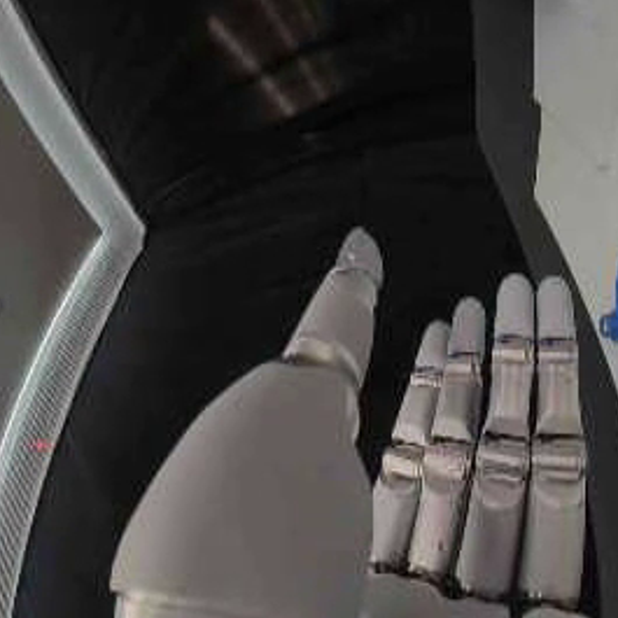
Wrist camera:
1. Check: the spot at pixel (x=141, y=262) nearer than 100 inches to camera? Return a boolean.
true
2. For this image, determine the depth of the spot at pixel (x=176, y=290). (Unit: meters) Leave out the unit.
1.266
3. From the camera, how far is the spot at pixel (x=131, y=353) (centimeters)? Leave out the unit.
116.1
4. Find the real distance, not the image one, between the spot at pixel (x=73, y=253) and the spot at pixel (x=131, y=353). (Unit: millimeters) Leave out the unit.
594
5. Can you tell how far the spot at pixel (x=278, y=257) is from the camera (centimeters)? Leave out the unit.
113.9
